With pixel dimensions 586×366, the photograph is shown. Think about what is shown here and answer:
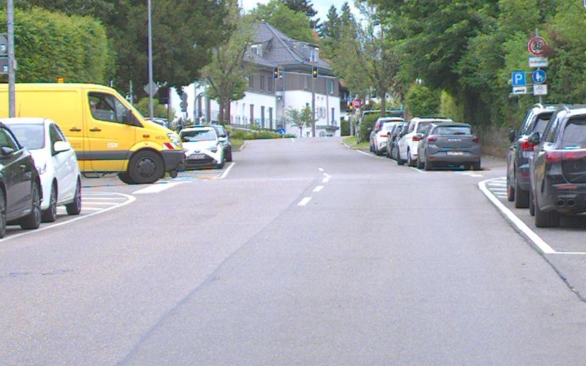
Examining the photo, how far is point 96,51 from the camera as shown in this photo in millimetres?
66582

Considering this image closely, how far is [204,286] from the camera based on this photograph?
18.2m

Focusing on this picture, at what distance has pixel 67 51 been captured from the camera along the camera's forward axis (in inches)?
2529

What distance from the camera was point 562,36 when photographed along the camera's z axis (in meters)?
68.9

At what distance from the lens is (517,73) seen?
251 feet

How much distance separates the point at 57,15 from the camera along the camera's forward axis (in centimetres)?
6520

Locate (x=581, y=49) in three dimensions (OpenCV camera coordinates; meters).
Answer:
(8.88, -4.08, 68.41)

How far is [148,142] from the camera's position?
1987 inches

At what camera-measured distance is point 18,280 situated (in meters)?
19.2

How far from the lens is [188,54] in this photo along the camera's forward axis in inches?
3140
